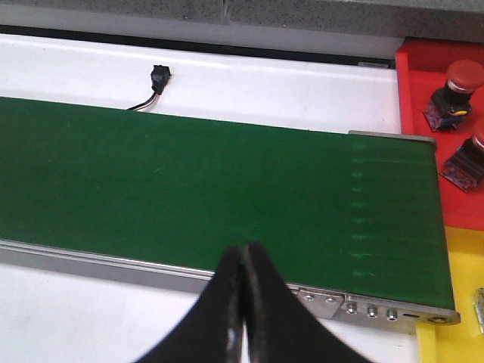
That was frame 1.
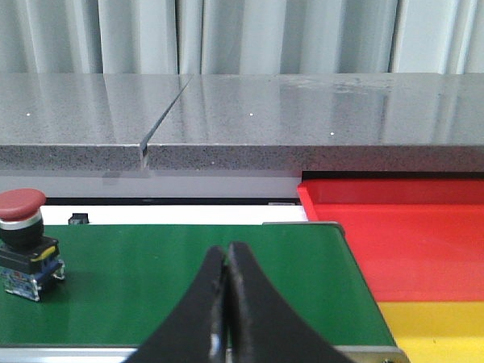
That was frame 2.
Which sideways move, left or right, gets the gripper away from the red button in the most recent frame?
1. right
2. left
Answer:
1
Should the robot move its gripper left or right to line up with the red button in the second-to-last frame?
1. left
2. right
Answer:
2
